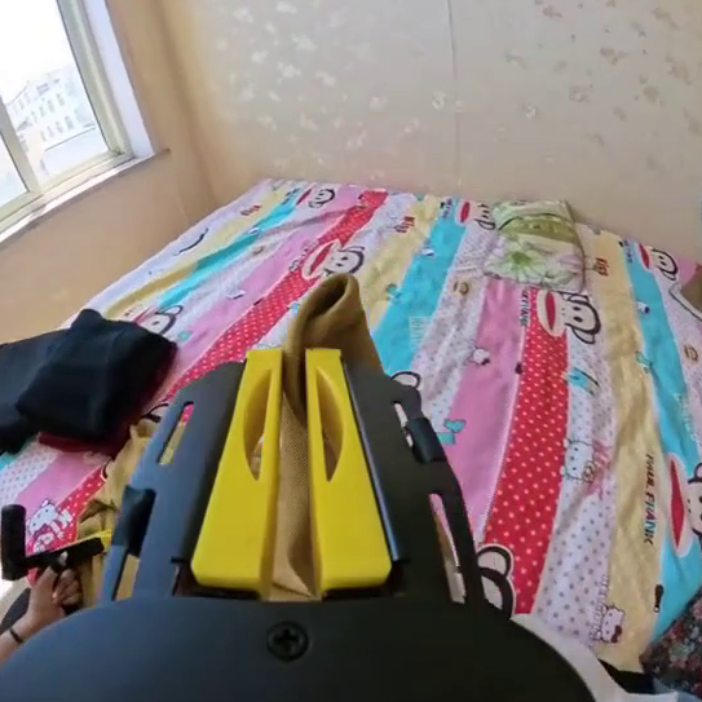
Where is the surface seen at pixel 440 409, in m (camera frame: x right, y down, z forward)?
(0.178, 0.112, 0.710)

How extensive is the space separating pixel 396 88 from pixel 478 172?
0.45m

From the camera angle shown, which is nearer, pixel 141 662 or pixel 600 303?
pixel 141 662

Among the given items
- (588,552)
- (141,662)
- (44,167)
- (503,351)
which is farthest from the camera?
(44,167)

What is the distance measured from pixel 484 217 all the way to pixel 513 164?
242 mm

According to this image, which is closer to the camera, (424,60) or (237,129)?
(424,60)

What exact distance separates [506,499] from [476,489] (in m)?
0.05

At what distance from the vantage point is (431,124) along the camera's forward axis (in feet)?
4.13

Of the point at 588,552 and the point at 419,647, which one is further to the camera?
the point at 588,552

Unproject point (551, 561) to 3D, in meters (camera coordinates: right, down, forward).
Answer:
(0.326, 0.319, 0.475)

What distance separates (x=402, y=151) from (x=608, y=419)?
4.037 feet

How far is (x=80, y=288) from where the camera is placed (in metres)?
1.40

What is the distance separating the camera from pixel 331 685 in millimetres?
38

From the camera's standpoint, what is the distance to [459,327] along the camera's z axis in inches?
34.73

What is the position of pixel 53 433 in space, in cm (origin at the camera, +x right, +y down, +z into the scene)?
(-64.0, 18.0, 60.8)

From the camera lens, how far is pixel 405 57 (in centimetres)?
111.7

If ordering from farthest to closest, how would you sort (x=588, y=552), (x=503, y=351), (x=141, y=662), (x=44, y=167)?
(x=44, y=167), (x=503, y=351), (x=588, y=552), (x=141, y=662)

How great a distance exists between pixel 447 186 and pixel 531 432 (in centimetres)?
110.0

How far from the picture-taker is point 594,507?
523 mm

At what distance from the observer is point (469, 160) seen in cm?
128.3

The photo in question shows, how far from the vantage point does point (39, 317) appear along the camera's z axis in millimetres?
1243

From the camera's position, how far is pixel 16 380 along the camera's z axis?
0.71 m

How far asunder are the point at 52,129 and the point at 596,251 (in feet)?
8.01
